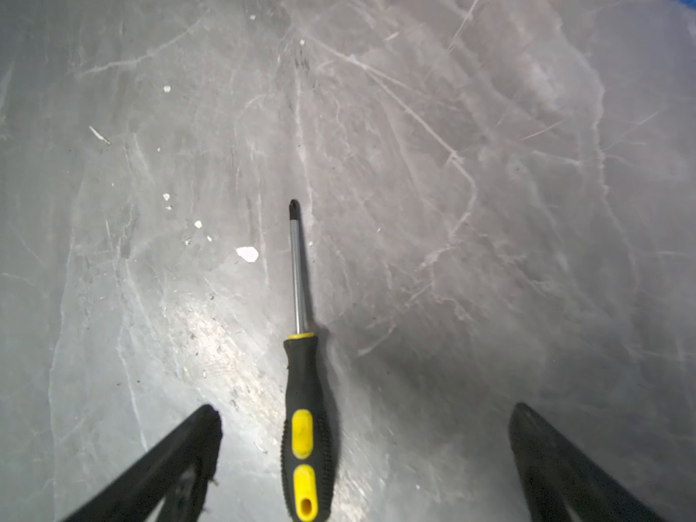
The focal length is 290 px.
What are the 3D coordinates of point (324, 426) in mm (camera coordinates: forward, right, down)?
(153, -12, 79)

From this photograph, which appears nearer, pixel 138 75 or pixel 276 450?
pixel 276 450

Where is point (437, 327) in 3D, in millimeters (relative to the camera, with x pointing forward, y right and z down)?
(166, 51, 35)

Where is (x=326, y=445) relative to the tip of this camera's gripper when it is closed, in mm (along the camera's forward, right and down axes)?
(53, -13, 38)

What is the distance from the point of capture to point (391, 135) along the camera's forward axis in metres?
0.183

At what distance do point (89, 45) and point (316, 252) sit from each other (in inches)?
8.34

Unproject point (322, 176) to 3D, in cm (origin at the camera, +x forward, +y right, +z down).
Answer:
(18.2, -1.5, -5.0)

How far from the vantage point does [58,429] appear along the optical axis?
0.569 ft

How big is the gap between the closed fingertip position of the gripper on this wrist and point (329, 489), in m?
0.078

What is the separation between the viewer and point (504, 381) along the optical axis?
0.526 feet

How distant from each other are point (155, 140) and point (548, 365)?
0.884ft

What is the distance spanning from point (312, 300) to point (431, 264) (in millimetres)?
72

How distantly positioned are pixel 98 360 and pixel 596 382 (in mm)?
280

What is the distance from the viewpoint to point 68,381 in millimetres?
177

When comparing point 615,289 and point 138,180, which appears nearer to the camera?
point 615,289

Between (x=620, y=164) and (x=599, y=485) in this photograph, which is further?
(x=620, y=164)

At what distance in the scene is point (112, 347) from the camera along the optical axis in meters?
0.178

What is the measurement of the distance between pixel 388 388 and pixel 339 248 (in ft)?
0.260

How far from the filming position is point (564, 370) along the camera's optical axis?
0.159 metres

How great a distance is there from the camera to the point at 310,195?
0.594 feet

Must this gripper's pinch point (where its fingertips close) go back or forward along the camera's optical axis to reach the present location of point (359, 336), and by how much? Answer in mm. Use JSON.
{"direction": "forward", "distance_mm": 73}

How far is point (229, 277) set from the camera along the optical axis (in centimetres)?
17.8

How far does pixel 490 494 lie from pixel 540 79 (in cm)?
23.0

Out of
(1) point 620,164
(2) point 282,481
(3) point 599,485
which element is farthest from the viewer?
(1) point 620,164

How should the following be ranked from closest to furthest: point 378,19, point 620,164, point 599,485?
point 599,485 → point 620,164 → point 378,19

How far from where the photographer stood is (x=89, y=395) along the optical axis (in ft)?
0.574

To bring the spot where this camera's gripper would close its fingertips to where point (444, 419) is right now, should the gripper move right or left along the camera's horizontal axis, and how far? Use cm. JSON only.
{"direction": "right", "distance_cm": 5.0}
